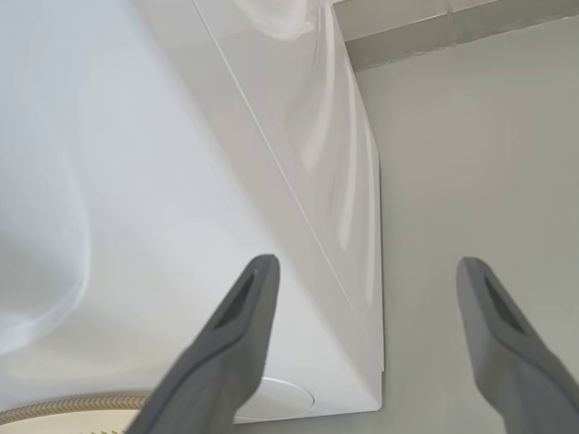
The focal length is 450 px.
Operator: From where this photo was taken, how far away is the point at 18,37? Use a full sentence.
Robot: The camera depth at the point at 18,37 is 7.4 in.
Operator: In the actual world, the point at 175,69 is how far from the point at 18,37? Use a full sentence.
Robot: The distance from the point at 175,69 to the point at 18,37 is 2.4 in.
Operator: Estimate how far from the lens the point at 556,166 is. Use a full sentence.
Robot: The z-distance from the camera to the point at 556,166 is 21.2 in.
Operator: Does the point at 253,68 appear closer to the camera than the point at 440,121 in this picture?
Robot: Yep
